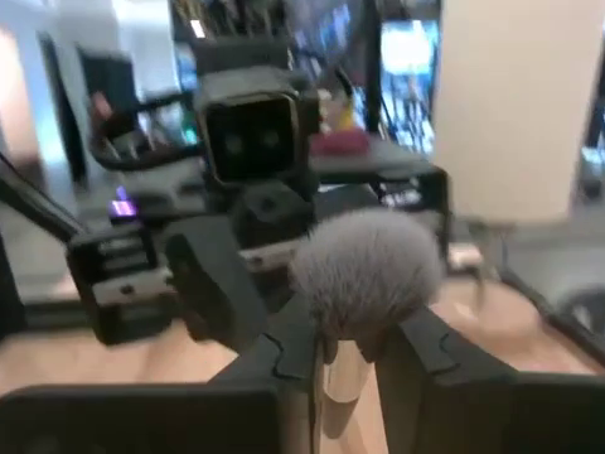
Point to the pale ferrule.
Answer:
[339,378]

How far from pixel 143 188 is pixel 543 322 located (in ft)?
2.67

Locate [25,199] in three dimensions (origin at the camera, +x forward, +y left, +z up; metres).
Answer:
(0.498, 0.338, 0.033)

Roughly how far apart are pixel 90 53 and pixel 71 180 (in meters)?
1.41

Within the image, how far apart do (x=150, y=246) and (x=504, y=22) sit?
0.38 meters

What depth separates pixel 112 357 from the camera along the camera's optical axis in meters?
0.50

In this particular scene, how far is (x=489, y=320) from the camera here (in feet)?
1.62

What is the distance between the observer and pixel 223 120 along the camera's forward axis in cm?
18.2

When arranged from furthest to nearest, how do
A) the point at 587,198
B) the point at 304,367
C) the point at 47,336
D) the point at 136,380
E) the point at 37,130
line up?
the point at 37,130 > the point at 587,198 > the point at 47,336 > the point at 136,380 > the point at 304,367

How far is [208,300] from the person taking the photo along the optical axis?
0.503 feet

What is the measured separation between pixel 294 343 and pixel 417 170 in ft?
0.53

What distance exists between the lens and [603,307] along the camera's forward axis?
0.54 metres

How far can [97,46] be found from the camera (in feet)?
14.17

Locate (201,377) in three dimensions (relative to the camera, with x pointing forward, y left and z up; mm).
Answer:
(459, 114, -169)

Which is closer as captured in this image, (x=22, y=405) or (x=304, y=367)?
(x=22, y=405)

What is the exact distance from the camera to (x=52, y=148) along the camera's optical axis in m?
4.45

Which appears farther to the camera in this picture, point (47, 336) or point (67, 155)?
point (67, 155)

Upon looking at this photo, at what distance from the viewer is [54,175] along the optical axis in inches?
176.87
